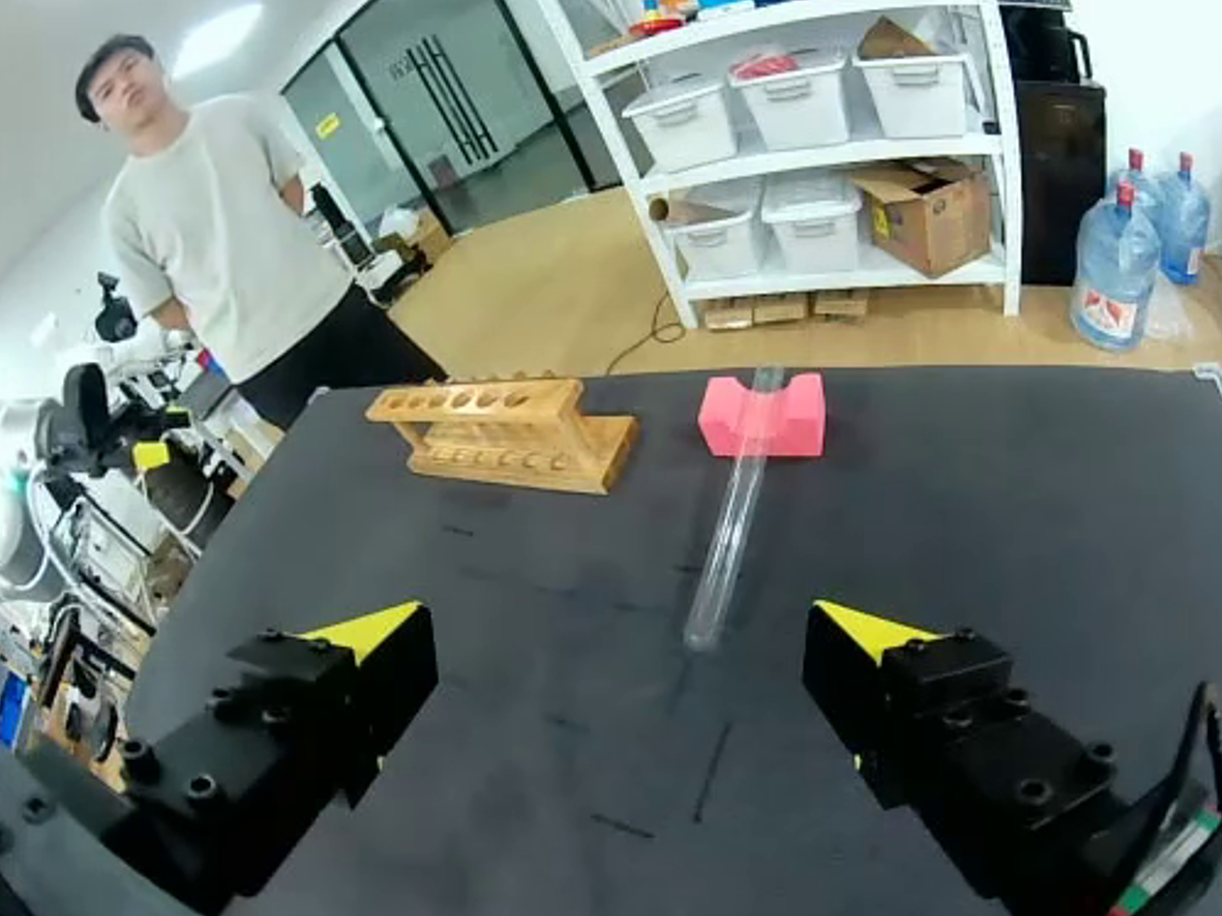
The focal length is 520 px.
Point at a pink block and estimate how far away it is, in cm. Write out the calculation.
Pixel: (797, 432)
Opposite edges: (699, 415), (824, 415)
Size in the image = 824 − 699 = 125 px
Physical size ≈ 8.4 cm
Depth = focal length × physical size / size in the image = 520 × 8.4 / 125 = 34.9 cm
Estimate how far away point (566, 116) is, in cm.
310.3
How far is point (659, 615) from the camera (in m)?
0.298
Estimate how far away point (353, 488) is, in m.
0.524
